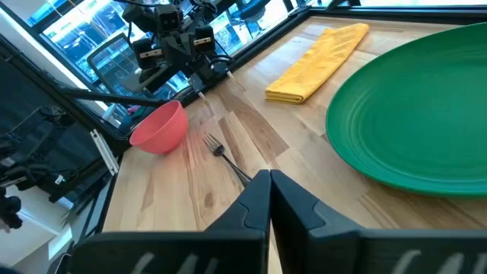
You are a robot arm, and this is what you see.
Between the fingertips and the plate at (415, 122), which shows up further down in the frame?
The fingertips.
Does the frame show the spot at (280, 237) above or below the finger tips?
Below.
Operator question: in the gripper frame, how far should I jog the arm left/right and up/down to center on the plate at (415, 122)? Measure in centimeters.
19.4 centimeters to the right; 3.2 centimeters down.
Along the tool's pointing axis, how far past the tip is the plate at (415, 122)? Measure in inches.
Approx. 7.6 inches.
